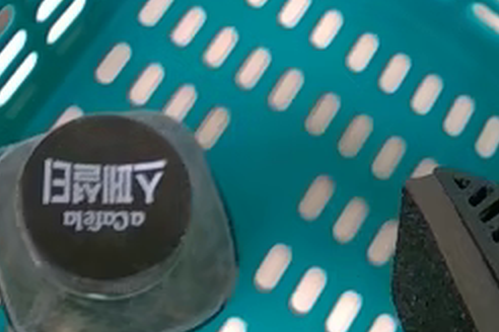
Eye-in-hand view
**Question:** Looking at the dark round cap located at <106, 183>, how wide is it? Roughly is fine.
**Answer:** Width-wise, the dark round cap located at <106, 183> comes in at 37 mm.

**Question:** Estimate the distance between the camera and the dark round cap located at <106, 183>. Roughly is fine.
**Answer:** From the lens, the dark round cap located at <106, 183> is about 175 mm away.

